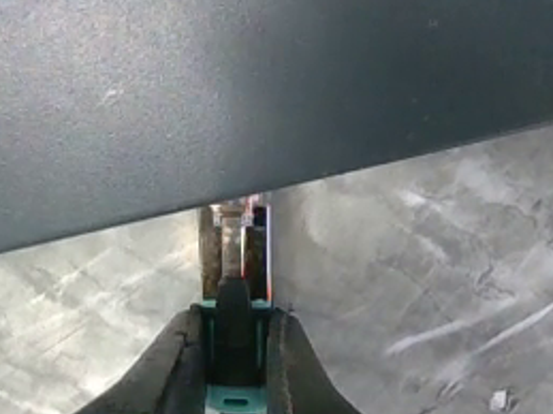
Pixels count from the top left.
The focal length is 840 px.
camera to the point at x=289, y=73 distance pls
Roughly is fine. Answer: 11 cm.
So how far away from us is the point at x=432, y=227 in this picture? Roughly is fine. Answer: 14 cm.
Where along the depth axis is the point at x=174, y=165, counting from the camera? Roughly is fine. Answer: 11 cm.
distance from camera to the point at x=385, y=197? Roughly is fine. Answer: 14 cm.
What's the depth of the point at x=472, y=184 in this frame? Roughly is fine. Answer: 14 cm.
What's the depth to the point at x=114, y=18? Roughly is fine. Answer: 11 cm.
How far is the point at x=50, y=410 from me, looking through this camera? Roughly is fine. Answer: 17 cm.
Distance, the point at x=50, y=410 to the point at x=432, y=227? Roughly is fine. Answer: 8 cm.
